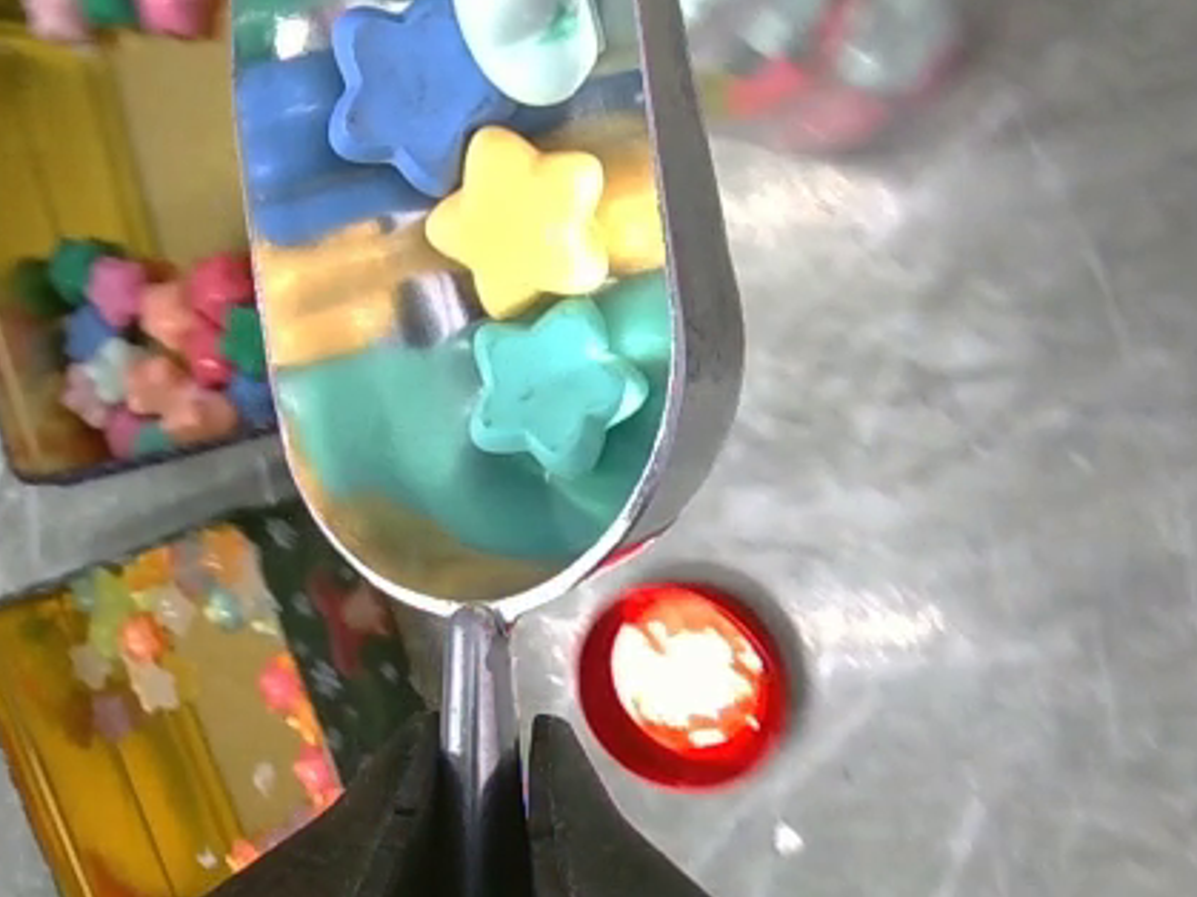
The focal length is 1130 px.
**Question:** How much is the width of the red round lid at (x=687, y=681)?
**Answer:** Maybe 2.6 inches.

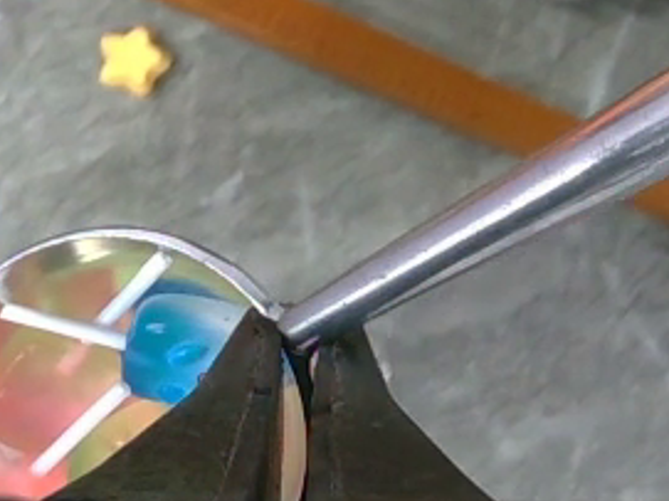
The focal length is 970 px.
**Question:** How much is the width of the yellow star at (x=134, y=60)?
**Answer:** Maybe 0.9 inches.

